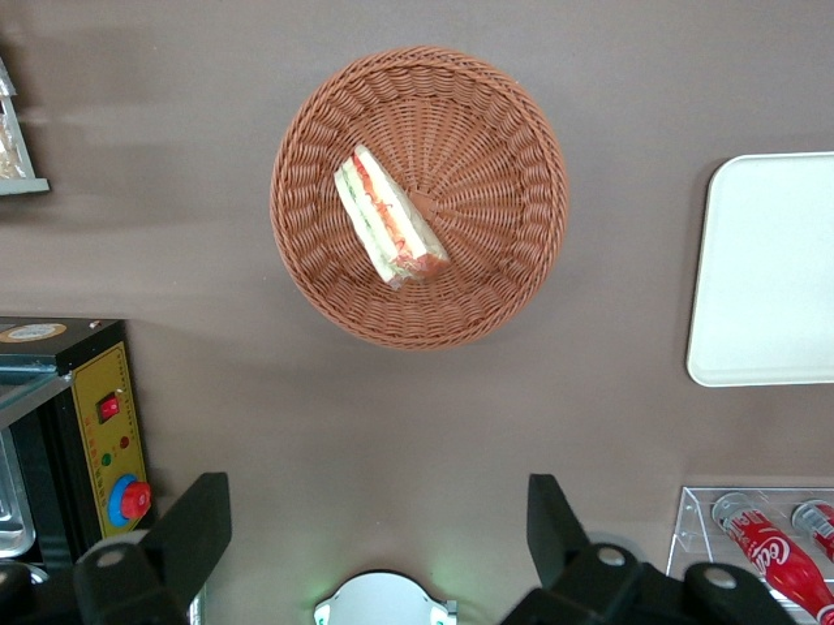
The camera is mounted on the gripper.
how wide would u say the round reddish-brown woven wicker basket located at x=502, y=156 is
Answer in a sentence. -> The real width of the round reddish-brown woven wicker basket located at x=502, y=156 is roughly 11.4 in.
